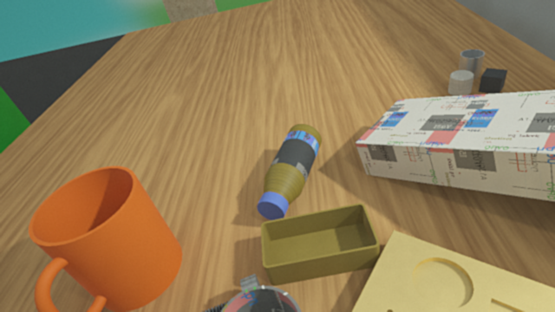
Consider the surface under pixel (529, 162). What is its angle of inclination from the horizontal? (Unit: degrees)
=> 90
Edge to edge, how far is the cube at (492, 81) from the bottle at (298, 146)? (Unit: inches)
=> 9.4
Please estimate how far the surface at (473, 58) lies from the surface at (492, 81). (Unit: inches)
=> 1.8
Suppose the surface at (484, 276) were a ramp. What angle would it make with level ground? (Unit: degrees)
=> 0
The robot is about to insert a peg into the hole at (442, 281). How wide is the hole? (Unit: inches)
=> 1.6
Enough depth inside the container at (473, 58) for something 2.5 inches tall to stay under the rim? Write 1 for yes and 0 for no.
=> 0
